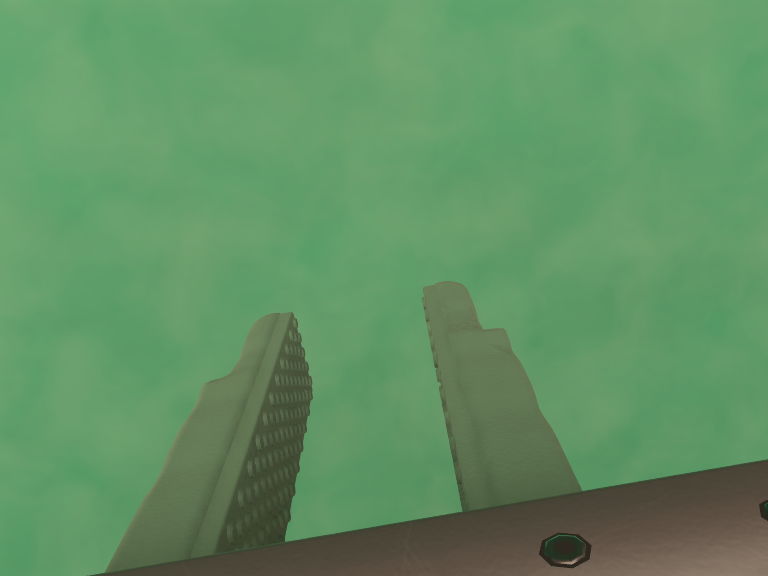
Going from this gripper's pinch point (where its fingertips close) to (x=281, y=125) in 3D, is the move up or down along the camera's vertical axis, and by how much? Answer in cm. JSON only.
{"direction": "up", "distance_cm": 8.7}

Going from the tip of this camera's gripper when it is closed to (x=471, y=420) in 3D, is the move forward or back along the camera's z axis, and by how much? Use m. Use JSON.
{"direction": "back", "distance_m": 0.074}

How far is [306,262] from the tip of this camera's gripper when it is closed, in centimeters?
14.7

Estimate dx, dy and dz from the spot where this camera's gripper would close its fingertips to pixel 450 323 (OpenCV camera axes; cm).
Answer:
(1.9, -0.6, -3.4)

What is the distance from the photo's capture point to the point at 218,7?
299mm

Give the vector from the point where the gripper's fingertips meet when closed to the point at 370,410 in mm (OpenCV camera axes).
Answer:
(-2, 47, 160)

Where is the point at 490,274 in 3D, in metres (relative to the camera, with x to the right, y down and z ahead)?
(0.052, -0.007, 0.341)

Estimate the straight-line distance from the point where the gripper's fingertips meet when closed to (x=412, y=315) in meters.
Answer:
0.15

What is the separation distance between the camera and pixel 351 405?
0.34 metres

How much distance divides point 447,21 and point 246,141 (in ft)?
0.35

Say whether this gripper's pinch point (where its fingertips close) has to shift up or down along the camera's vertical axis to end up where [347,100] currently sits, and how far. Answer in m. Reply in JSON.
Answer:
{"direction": "up", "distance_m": 0.099}

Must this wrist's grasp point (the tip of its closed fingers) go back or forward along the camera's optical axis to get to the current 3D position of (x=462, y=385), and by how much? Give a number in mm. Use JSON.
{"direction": "back", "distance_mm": 63}

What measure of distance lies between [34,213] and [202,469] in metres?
0.23

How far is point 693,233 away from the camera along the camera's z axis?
1.162 feet

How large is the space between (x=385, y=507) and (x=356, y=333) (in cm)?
9.4

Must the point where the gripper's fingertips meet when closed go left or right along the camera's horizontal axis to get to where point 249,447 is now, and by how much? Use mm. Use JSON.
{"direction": "left", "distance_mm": 18}

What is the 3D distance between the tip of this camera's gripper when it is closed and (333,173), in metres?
0.15

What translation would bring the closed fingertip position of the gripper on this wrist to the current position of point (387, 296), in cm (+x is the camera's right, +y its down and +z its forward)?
(0.6, -1.0, 15.0)

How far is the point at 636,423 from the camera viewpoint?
37.0 cm

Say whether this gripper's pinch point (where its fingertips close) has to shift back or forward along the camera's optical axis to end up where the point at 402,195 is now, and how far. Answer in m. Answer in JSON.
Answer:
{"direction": "forward", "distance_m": 0.142}
